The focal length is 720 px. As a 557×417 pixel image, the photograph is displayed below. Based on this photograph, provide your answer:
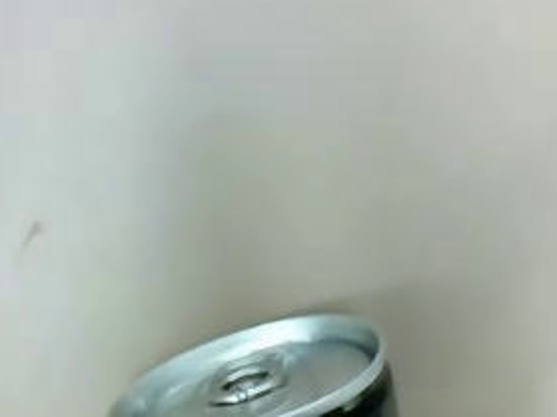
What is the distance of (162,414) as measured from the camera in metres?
0.115

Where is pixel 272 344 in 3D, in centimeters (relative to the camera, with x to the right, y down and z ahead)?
(-0.1, 2.5, 13.6)

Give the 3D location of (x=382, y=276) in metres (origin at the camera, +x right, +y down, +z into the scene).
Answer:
(0.023, 0.014, 0.157)

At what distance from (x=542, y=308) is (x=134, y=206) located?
9.6 centimetres

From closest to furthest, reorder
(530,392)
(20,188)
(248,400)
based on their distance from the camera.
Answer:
(248,400)
(20,188)
(530,392)

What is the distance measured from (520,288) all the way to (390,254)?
33 millimetres

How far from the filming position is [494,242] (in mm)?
161

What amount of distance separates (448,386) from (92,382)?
3.13 inches

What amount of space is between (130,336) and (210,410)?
0.140ft

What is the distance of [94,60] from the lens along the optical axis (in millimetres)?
144

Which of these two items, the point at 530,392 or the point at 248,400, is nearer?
the point at 248,400

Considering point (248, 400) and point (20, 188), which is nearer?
point (248, 400)

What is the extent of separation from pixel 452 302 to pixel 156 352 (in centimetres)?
6.6

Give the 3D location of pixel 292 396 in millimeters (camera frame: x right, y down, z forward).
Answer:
(2, 28, 109)

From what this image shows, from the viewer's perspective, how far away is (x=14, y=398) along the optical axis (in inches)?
5.73

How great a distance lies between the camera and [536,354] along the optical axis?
164 millimetres

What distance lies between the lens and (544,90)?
0.161 meters

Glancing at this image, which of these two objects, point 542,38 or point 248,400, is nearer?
point 248,400

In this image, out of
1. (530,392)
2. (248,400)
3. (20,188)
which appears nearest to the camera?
(248,400)

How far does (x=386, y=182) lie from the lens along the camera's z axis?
0.511 feet

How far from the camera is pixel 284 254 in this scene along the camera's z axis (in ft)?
0.503

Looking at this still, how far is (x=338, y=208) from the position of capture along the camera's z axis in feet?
0.507
